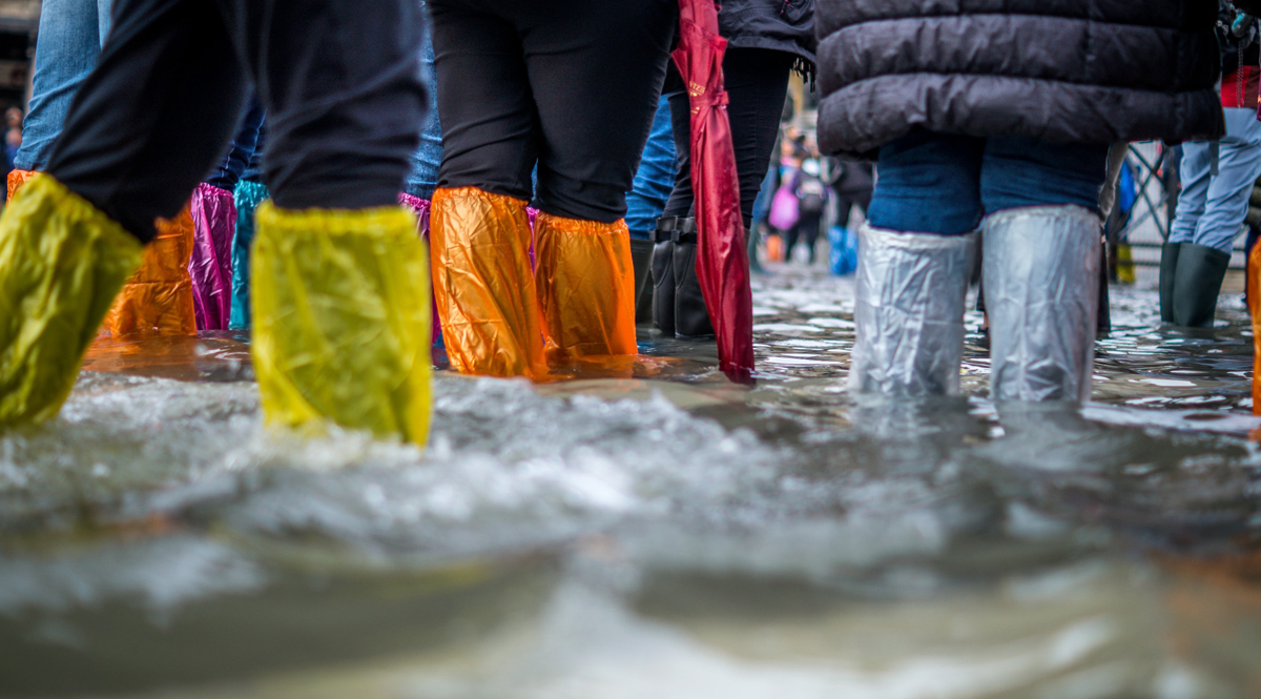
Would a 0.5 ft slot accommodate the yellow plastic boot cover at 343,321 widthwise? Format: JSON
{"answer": false}
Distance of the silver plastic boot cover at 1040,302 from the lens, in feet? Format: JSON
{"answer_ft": 6}
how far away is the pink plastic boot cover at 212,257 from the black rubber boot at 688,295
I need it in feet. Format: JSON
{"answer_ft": 3}
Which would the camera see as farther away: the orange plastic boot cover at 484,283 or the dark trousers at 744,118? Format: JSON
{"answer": "dark trousers"}
